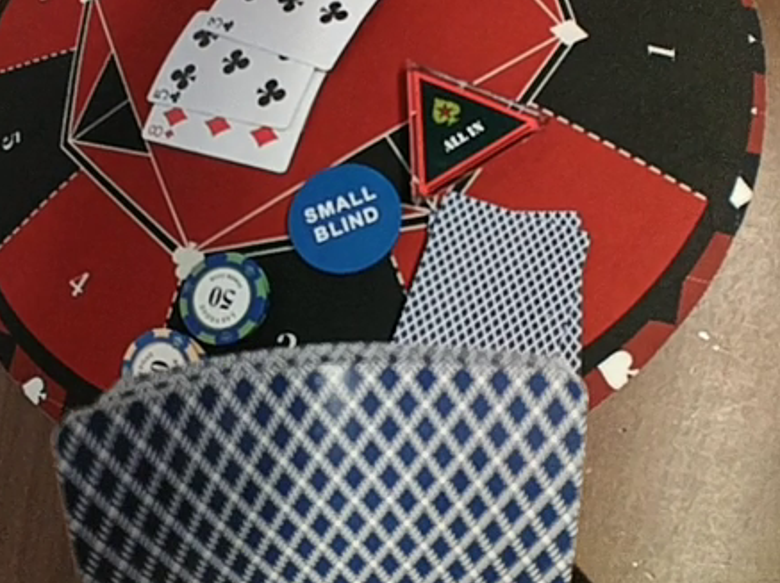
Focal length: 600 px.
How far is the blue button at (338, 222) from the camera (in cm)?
25.3
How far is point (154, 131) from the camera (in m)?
0.291
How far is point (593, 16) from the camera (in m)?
0.257
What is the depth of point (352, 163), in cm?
26.2
